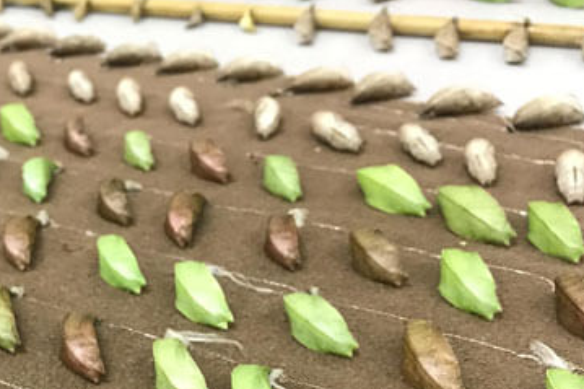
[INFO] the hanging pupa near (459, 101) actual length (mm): 31
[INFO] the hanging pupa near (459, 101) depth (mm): 452
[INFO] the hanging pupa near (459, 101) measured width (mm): 11
